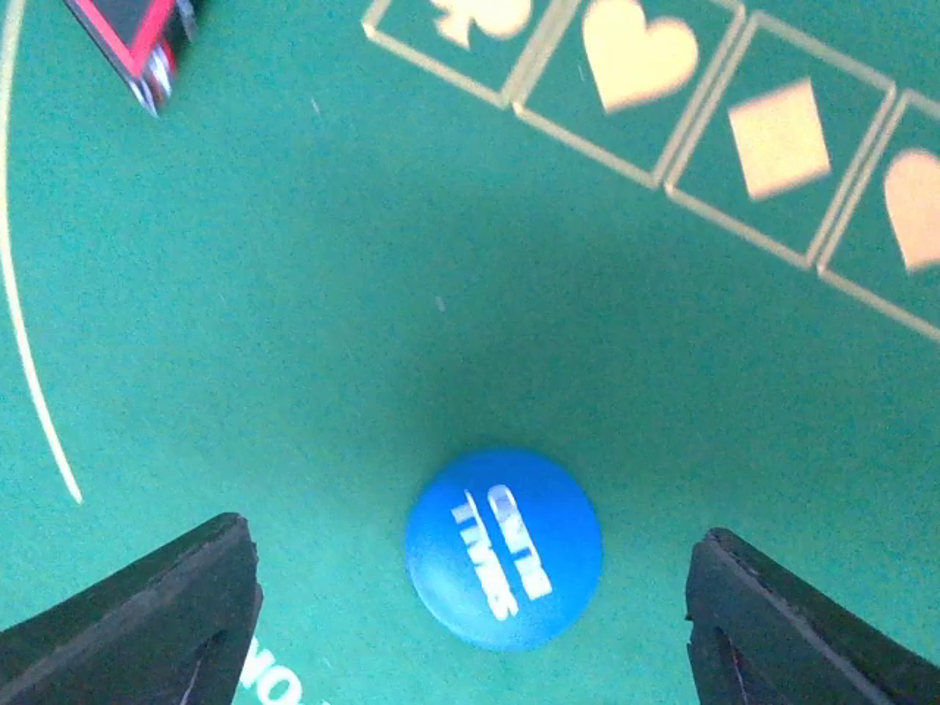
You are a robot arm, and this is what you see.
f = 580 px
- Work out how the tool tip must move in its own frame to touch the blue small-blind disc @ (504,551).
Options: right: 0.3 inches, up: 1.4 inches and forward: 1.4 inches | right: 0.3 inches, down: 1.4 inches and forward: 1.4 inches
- right: 0.3 inches, down: 1.4 inches and forward: 1.4 inches
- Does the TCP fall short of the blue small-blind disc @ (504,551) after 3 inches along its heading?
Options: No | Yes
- No
